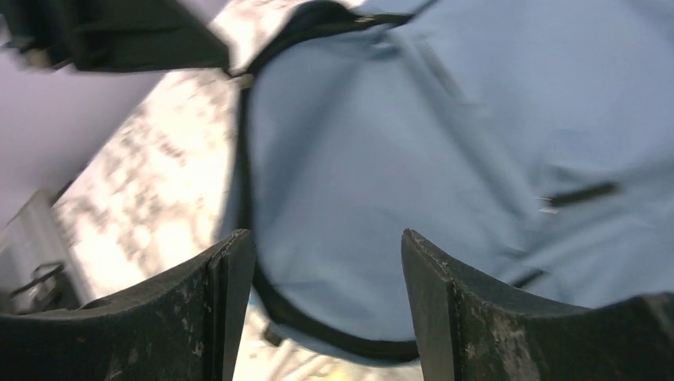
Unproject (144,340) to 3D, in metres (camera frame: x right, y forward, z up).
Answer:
(-0.038, 0.066, -0.028)

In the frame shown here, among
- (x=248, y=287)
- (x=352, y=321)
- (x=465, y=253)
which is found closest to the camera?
(x=248, y=287)

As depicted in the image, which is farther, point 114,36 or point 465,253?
point 465,253

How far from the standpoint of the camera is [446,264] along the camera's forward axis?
0.327ft

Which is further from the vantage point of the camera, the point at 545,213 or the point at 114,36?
the point at 545,213

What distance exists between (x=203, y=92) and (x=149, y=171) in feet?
0.490

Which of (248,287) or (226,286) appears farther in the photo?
(248,287)

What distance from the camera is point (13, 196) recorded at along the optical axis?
593 mm

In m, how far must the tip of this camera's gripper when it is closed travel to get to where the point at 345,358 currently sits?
0.120

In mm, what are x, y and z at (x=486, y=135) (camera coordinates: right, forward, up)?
(125, 292, 49)

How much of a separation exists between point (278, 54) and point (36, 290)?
1.756ft

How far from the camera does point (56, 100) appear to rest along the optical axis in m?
0.553

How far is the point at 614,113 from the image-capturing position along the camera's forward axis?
0.253 meters

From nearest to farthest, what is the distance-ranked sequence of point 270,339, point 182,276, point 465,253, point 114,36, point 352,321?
1. point 182,276
2. point 114,36
3. point 352,321
4. point 465,253
5. point 270,339

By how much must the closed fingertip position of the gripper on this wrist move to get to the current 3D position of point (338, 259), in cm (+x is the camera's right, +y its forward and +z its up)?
(0.5, 13.0, -3.5)

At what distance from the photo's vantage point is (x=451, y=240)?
0.954 feet

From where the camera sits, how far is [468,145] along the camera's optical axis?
293mm

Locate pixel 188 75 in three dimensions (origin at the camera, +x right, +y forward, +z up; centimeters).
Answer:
(-24.9, 56.7, 19.6)

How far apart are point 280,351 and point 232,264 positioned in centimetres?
28.2

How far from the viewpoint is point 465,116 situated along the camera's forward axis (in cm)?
30.4

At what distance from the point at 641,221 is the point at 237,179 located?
29.1cm

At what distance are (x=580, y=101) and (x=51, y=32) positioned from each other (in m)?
0.345

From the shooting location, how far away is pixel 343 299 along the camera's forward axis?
0.830ft

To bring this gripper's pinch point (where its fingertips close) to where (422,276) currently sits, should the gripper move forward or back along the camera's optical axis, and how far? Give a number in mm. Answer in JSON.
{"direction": "back", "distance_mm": 41}

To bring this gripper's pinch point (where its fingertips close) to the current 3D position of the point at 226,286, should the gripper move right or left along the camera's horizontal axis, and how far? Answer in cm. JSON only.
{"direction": "left", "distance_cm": 3.1}

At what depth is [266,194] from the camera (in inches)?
11.11

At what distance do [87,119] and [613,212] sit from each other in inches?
29.36
